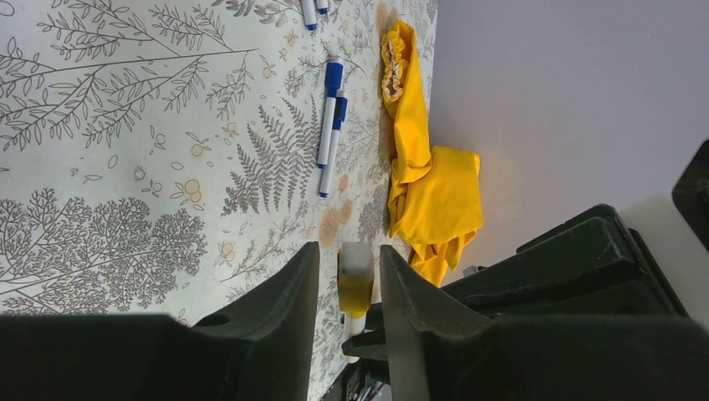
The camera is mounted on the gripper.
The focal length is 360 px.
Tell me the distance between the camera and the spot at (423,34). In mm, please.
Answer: around 589 mm
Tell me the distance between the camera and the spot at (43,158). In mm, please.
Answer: around 160 mm
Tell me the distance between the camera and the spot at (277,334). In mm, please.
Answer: around 65 mm
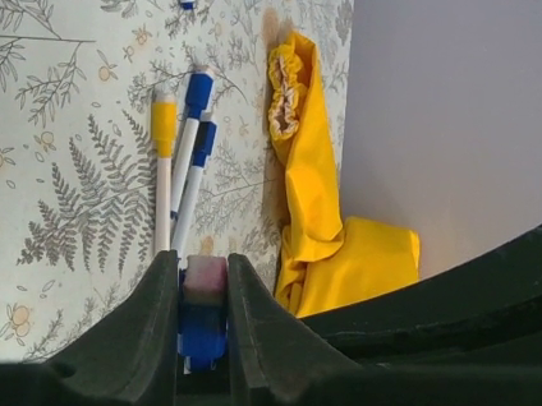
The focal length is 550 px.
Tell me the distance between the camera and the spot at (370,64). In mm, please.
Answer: around 766 mm
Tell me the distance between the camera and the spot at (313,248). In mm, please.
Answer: around 552 mm
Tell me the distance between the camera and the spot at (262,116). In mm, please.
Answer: around 501 mm
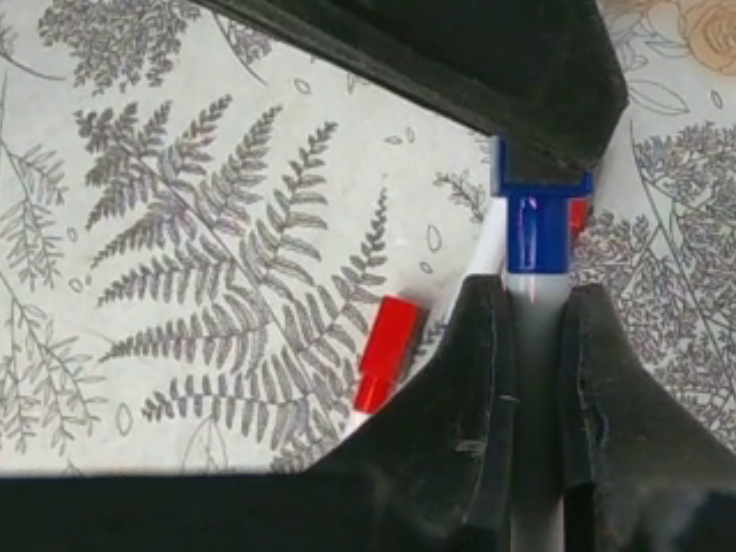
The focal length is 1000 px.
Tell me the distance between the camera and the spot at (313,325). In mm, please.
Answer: around 310 mm
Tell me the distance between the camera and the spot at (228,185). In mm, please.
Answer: around 327 mm
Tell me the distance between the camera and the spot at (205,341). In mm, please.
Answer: around 320 mm
